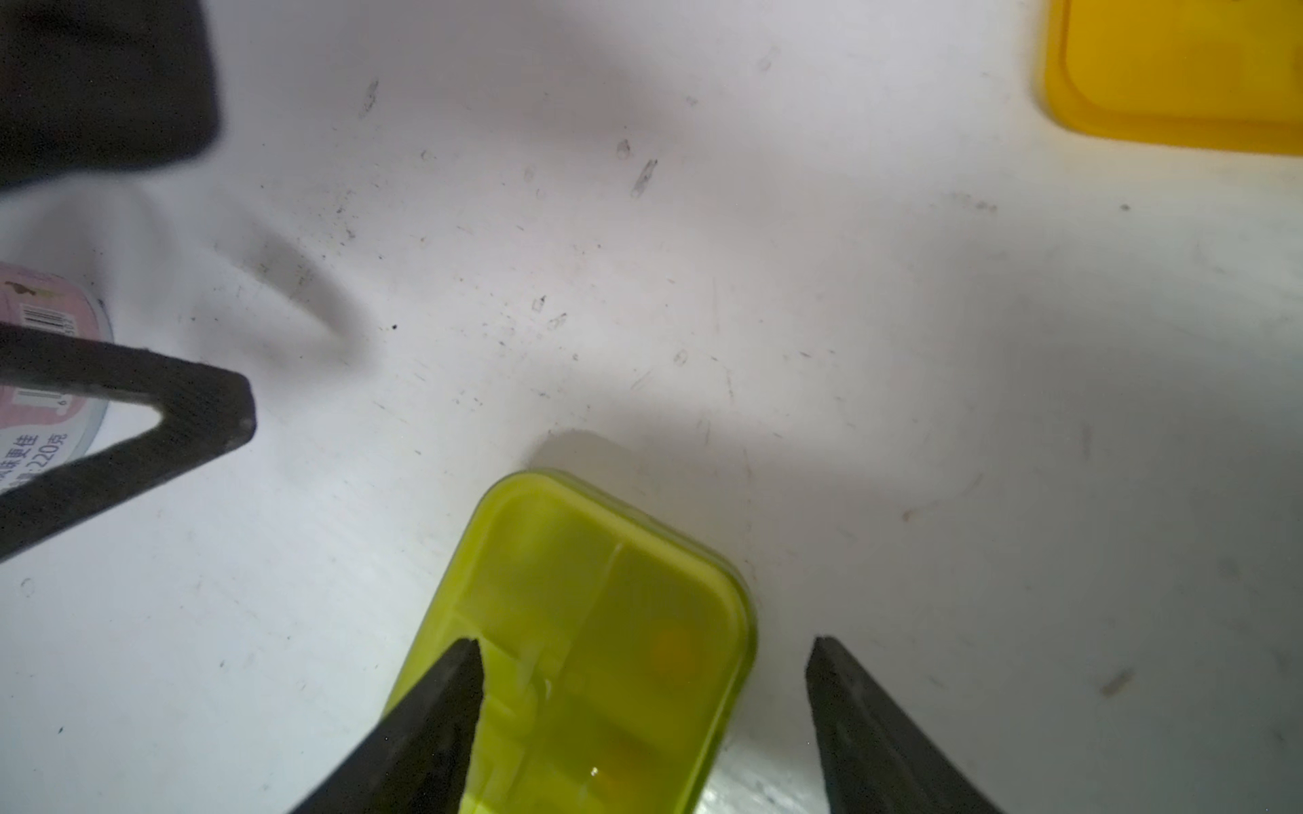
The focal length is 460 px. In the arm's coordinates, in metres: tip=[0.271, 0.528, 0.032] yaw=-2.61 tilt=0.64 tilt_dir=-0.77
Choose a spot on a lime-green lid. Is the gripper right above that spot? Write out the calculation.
Lime-green lid: pixel (608, 617)
Going straight down, the gripper lands at: (654, 655)
Gap right in the image ≈ -0.010 m
Gap up in the image ≈ 0.007 m
Image right, in the arm's axes = (cos(yaw), sin(yaw)) = (cos(-2.61), sin(-2.61)) = (-0.862, -0.507)
Image up, in the arm's axes = (-sin(yaw), cos(yaw)) = (0.507, -0.862)
Move = gap right × image right + gap up × image up = -0.010 × (-0.862, -0.507) + 0.007 × (0.507, -0.862) = (0.012, -0.001) m
Goal = tip + move = (0.271, 0.528) + (0.012, -0.001) = (0.283, 0.527) m
Length of the move = √(0.012² + (-0.001)²) = 0.012 m
Lined up (within 0.02 m)? 0.012 < 0.02, so yes
